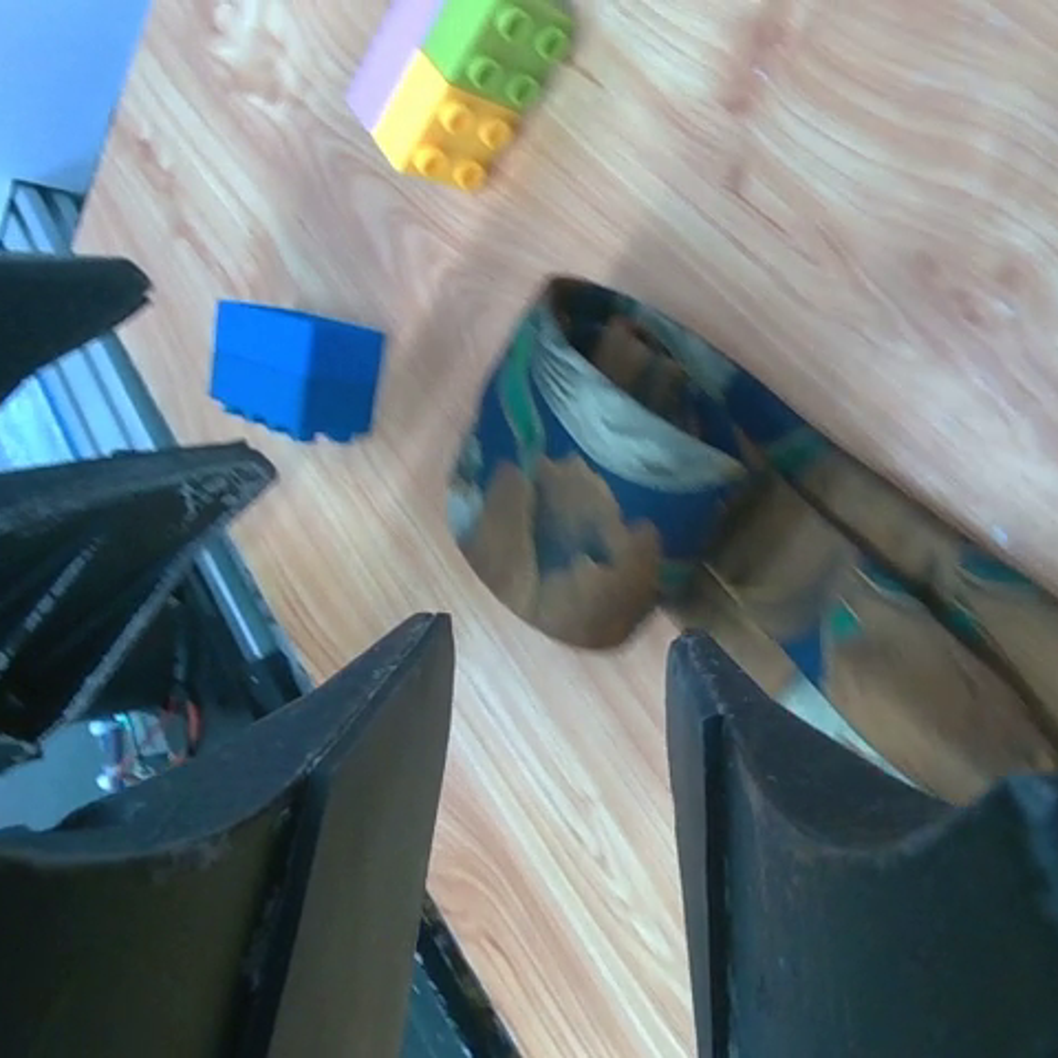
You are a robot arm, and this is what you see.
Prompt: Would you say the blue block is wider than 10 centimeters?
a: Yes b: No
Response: b

